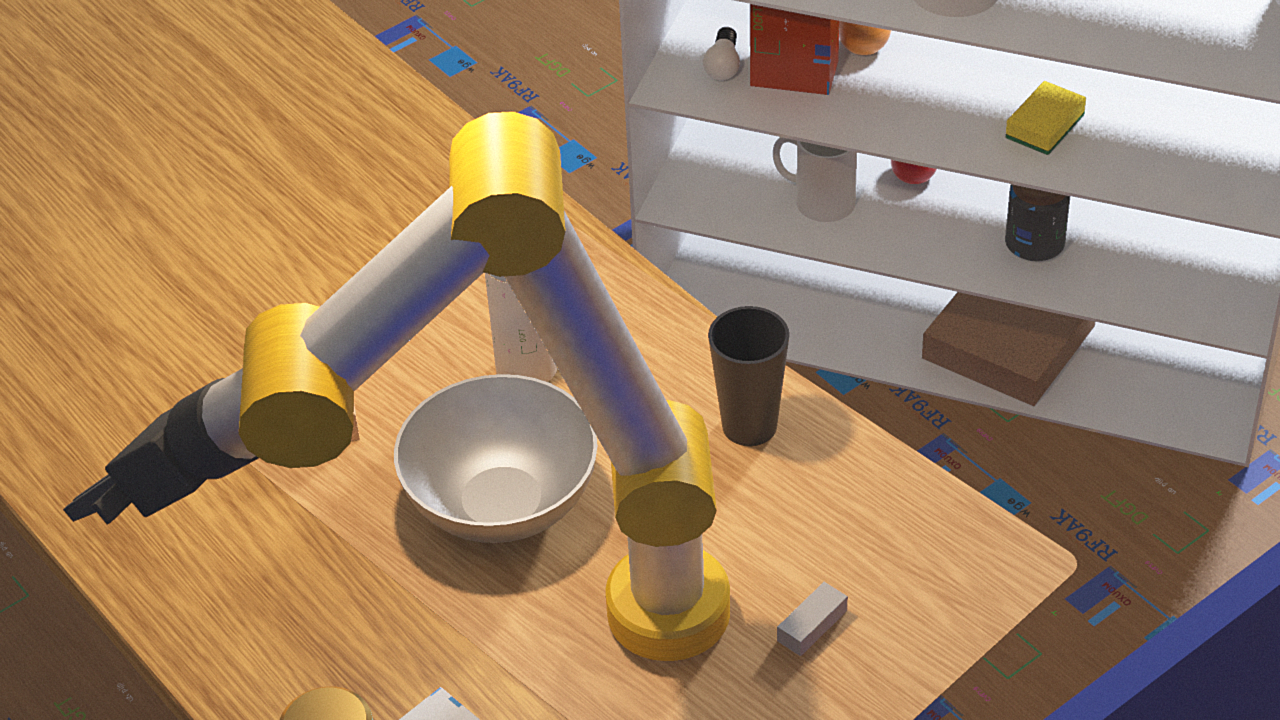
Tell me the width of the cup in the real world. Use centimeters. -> Approximately 6 cm.
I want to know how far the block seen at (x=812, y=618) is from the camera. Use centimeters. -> Roughly 192 cm from the viewpoint.
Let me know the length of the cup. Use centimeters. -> Probably 12 cm.
